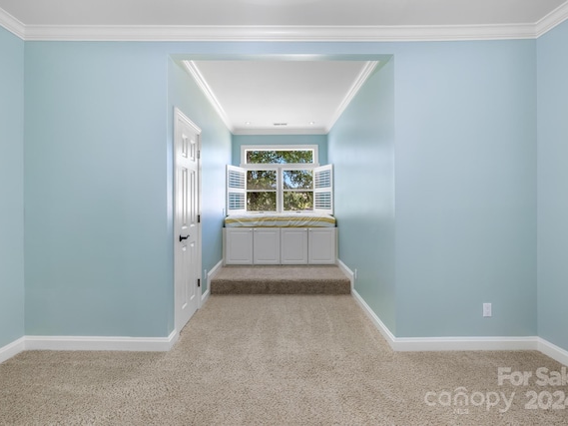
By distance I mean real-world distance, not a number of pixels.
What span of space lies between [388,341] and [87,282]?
2.63 meters

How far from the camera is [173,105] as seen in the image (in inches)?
118

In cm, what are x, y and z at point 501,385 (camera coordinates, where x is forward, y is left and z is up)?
(231, -148, -117)

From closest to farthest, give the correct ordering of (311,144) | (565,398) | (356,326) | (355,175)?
(565,398), (356,326), (355,175), (311,144)

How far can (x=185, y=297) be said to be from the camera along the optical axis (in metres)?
3.37

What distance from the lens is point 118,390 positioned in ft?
7.33

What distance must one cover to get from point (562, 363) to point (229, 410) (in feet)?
8.22

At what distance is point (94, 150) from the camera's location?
9.27 feet

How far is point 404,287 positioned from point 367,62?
7.38ft

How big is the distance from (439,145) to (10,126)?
3.48 metres

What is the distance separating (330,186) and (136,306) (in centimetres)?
404

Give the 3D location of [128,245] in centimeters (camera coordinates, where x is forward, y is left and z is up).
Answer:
(283, 131, -28)

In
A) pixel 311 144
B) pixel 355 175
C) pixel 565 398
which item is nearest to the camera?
pixel 565 398

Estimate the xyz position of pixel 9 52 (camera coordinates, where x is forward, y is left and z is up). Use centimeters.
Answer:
(265, 216, 127)

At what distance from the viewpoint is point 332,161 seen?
6030 mm

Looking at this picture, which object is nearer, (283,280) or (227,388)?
(227,388)

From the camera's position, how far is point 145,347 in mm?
2831

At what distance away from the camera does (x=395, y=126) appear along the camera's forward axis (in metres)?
2.84

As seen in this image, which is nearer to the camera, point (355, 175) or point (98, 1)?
point (98, 1)

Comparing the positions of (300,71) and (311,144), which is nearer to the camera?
(300,71)

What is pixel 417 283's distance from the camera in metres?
2.85

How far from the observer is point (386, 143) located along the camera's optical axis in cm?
304

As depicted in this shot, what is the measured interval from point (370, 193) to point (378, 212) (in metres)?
0.36
